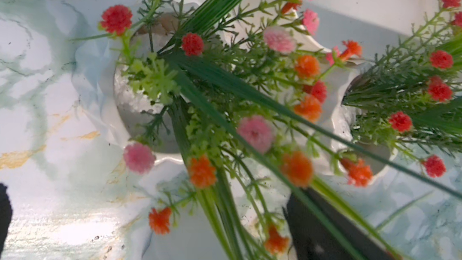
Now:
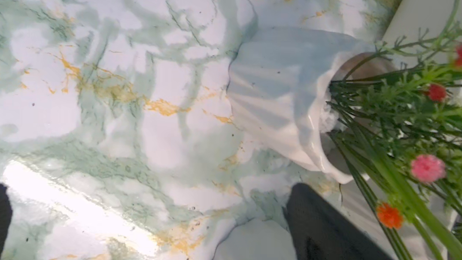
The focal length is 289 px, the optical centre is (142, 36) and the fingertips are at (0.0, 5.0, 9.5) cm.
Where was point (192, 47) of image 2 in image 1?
[17, 83]
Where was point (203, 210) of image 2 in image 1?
[109, 233]
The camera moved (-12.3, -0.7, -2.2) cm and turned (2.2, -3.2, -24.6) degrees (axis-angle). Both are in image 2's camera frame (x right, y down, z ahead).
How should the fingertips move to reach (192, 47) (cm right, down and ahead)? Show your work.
In image 1: (17, 83)
Lens distortion: small
With the camera's turn undone = (17, 83) rotated by (-2.2, 3.2, 24.6) degrees = (25, 41)
Shift in x = 25 - 192 = -167 px
Pixels from centre = 25 - 142 = -117 px
Depth = (focal length * move right - pixels from centre * move ahead) / shift = (289 * (-12.3) - (-117) * (-2.2)) / (-167) = (-3554.7 - 257.4) / (-167) = -3812.1 / (-167) = 22.8 cm
Right of the camera = (x - centre x) * depth / focal length = (192 - 142) * 22.8 / 289 = 3.9 cm
Down from the camera = (y - centre y) * depth / focal length = (47 - 36) * 22.8 / 289 = 0.9 cm
From the fingertips = (right, down, depth) - fingertips = (3.9, 0.9, 22.8) - (0.0, 5.0, 9.5) = (3.9, -4.1, 13.3) cm
Is that point where the fingertips would close? no
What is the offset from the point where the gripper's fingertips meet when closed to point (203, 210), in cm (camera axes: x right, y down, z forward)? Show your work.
In image 1: (109, 233)
Lens distortion: small
With the camera's turn undone = (109, 233) rotated by (-2.2, 3.2, 24.6) degrees = (42, 218)
Shift in x = 42 - 203 = -161 px
Pixels from centre = 42 - 142 = -100 px
Depth = (focal length * move right - pixels from centre * move ahead) / shift = (289 * (-12.3) - (-100) * (-2.2)) / (-161) = (-3554.7 - 220) / (-161) = -3774.7 / (-161) = 23.4 cm
Right of the camera ~ 4.9 cm
Down from the camera ~ 13.2 cm
From the fingertips = (right, down, depth) - fingertips = (4.9, 13.2, 23.4) - (0.0, 5.0, 9.5) = (4.9, 8.2, 13.9) cm
Is that point where the fingertips would close? no
